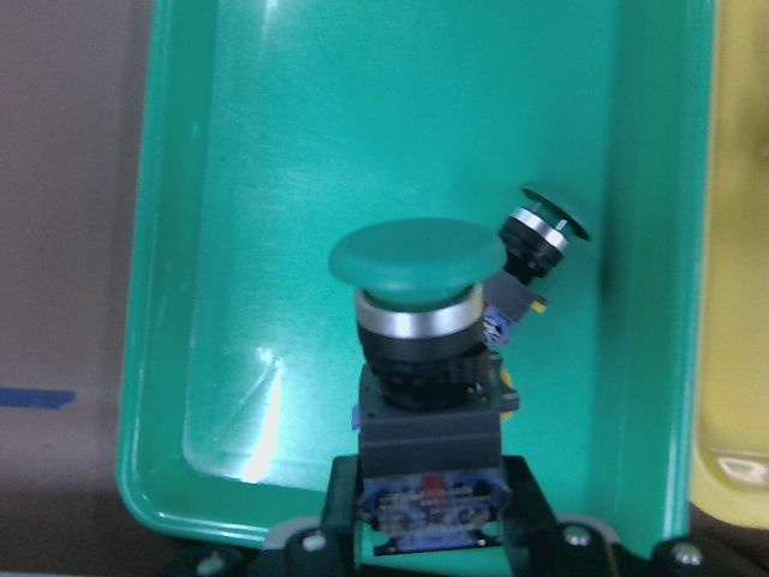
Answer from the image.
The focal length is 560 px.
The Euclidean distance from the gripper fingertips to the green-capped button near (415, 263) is 73 millimeters.
